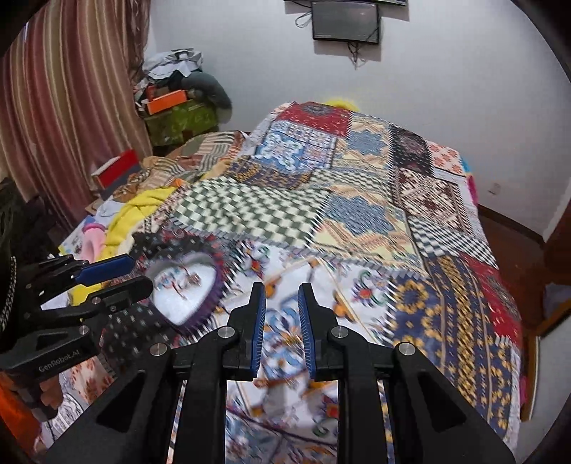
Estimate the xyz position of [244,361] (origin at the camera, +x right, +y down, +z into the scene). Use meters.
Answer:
(-0.011, 0.042, 0.066)

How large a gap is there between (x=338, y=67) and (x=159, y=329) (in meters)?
1.501

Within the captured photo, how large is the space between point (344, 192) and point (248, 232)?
0.219 metres

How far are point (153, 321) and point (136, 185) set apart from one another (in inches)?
29.20

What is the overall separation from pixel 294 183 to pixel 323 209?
174 millimetres

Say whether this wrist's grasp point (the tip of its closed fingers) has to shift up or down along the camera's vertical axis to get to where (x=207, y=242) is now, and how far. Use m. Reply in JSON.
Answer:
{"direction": "up", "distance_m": 0.027}

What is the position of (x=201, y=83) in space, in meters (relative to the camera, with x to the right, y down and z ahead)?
(-0.543, -1.088, 1.228)

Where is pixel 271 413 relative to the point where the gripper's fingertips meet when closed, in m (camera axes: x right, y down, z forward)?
(-0.007, 0.130, 0.029)

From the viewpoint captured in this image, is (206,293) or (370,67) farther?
(370,67)

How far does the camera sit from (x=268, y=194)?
1.228 ft

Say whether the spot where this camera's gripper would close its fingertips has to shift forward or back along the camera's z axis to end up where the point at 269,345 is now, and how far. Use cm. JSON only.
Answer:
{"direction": "forward", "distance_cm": 8.8}

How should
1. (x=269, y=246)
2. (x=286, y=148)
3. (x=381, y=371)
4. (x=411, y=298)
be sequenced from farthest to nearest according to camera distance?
(x=286, y=148) > (x=269, y=246) > (x=411, y=298) > (x=381, y=371)

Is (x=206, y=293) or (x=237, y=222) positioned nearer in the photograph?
(x=206, y=293)

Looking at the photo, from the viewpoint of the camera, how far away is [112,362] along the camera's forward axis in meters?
0.180

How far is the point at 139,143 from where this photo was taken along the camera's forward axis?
4.682ft

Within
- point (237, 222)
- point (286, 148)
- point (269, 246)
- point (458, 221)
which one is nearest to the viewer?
point (269, 246)

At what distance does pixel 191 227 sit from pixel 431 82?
1.453 meters

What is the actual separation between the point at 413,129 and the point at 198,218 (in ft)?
4.631

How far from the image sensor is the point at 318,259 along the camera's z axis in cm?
26.3

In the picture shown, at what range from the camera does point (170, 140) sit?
55.92 inches

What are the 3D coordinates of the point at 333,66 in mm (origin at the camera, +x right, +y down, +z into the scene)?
(341, -1051, 1040)

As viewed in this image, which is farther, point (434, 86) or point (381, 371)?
point (434, 86)

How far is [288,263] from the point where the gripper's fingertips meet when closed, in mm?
134

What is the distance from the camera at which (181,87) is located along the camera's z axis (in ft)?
3.869

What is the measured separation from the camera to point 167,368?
56 millimetres

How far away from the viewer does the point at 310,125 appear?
63.2 centimetres

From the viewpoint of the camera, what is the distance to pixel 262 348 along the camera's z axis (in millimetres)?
214
